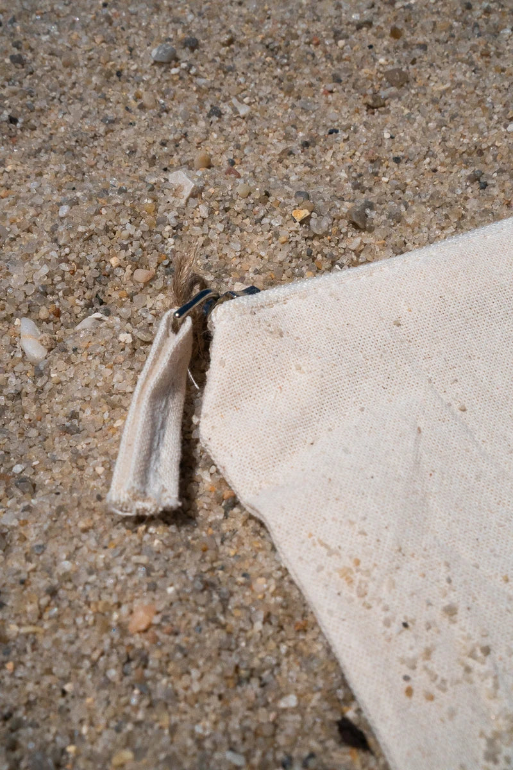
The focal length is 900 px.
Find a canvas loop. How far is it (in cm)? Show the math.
Location: (159, 415)
Edge pixels: (130, 515), (204, 289)
Size in the image = sqrt((204 - 130)**2 + (515 - 289)**2) = 238 px
Actual size ~ 4.1 cm
Distance = focal length * actual size / size in the image = 900 * 4.1 / 238 = 15.5 cm
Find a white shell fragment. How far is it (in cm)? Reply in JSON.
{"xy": [31, 341], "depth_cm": 17.8}
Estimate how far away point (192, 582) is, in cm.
14.9
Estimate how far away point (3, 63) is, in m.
0.216
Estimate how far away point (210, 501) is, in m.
0.159
